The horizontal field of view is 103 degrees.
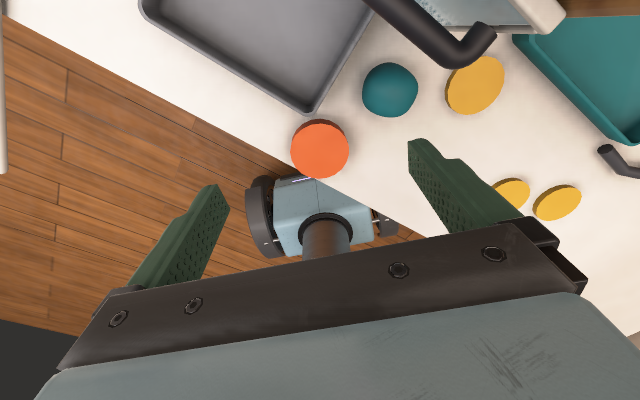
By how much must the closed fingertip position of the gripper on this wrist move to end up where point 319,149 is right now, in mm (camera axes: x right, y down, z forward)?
(4, -43, 133)

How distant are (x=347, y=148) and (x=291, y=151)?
0.204 feet

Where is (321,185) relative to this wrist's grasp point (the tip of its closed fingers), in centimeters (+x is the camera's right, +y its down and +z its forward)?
(1.0, -4.1, 80.3)

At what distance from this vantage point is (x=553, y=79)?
0.837ft

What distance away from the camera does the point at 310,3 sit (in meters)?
0.223

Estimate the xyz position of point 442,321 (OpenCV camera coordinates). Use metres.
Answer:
(0.022, 0.022, 0.047)

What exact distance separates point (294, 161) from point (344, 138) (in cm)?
6.2

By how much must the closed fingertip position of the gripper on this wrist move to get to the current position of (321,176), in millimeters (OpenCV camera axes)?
(6, -14, 152)

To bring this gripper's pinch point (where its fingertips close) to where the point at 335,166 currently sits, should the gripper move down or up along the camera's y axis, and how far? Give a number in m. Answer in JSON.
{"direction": "up", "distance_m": 0.025}

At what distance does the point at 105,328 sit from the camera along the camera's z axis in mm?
64

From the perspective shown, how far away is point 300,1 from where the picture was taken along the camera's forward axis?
222 mm

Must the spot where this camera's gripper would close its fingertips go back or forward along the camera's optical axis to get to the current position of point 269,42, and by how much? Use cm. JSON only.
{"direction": "forward", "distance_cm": 8.7}

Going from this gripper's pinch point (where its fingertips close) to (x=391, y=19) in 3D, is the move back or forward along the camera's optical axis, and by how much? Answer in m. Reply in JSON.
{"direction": "back", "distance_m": 0.024}

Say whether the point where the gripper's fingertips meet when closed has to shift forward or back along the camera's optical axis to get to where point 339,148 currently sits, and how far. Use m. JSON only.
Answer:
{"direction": "forward", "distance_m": 0.133}

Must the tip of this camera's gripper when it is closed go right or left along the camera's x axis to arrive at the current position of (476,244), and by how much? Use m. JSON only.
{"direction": "right", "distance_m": 0.041}

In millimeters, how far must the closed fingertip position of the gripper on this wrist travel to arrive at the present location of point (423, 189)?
61

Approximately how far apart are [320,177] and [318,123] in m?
0.064

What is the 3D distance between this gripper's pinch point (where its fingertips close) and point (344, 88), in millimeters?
157

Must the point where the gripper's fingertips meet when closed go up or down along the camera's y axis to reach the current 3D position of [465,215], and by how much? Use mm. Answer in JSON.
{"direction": "down", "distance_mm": 19}

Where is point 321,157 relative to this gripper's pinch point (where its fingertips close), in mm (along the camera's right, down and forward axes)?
(6, -35, 138)
